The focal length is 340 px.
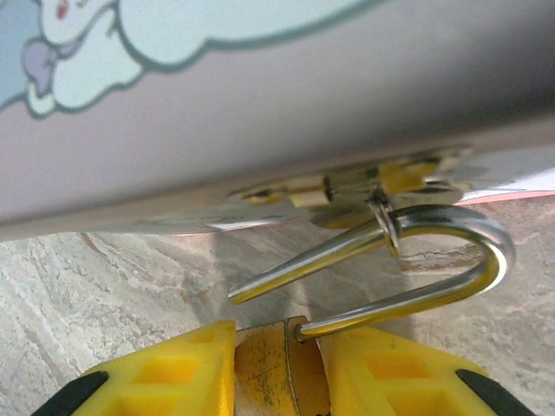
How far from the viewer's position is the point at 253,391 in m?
0.083

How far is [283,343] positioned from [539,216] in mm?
67

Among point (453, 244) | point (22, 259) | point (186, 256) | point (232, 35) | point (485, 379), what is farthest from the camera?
point (22, 259)

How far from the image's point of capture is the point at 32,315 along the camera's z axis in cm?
15.5

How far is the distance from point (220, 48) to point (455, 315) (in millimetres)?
83

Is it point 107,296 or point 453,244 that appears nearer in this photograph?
point 453,244

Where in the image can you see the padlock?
(263, 377)

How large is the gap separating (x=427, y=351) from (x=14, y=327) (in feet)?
0.601

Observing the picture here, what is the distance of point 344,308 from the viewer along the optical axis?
0.094m

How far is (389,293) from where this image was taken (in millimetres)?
90

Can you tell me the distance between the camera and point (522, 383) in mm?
76

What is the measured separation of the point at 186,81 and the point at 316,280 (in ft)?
0.262

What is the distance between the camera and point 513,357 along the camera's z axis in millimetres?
77

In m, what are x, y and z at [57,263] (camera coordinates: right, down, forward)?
(-0.099, 0.025, 0.150)

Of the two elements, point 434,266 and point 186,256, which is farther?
point 186,256

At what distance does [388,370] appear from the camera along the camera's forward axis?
7.2cm

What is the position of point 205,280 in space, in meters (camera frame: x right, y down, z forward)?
(-0.025, 0.024, 0.115)

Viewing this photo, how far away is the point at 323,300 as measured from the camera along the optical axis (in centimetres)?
9.7

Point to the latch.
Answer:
[347, 186]
